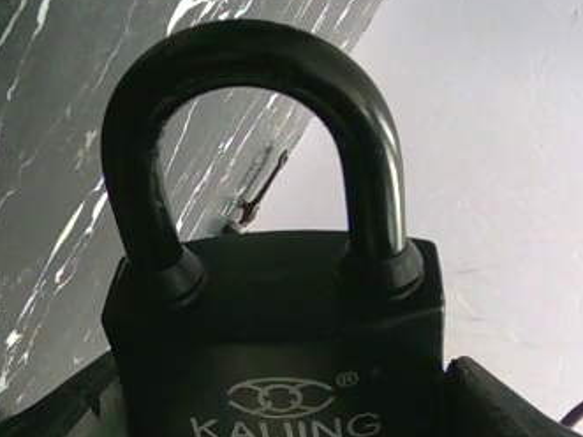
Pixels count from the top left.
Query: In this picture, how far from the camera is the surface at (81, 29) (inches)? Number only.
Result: 4.1
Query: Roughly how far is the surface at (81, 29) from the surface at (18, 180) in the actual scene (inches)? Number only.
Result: 1.0
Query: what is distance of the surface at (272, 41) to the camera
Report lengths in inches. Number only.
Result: 3.8
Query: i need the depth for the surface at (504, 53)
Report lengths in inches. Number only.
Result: 26.9
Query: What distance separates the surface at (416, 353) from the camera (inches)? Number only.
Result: 4.5
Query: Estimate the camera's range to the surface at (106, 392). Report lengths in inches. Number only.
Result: 4.7
